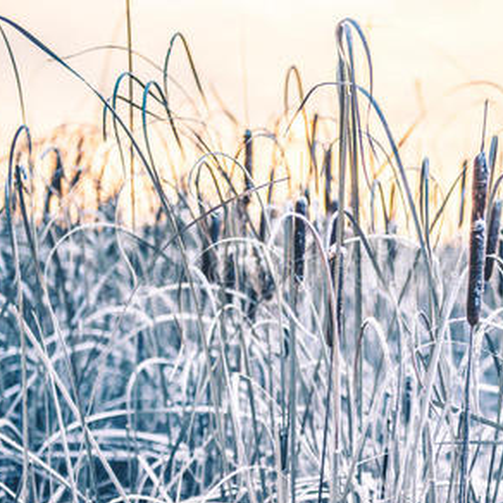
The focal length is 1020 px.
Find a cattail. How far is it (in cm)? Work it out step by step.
Position in the image: (478, 242)
Endpoints: (472, 324), (481, 152)
Span in the image = sqrt((481 - 472)^2 + (324 - 152)^2) = 172 px
True span: about 22.6 cm
Distance = focal length * true span / span in the image = 1020 * 22.6 / 172 = 134.0 cm
